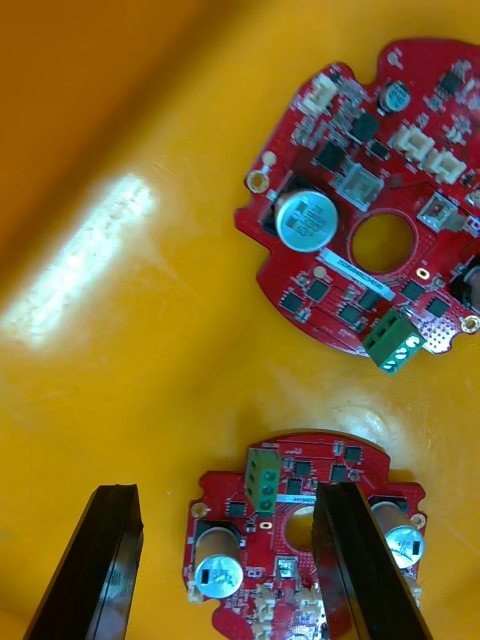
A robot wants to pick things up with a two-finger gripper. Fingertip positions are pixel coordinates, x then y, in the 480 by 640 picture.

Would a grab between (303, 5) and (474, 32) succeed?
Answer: No

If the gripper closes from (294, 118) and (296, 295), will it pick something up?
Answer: Yes

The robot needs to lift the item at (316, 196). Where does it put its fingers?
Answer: [[248, 254], [357, 168]]

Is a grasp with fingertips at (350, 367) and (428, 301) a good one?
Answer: Yes

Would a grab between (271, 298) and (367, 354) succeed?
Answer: No

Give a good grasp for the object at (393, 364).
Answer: [[352, 311], [423, 359]]

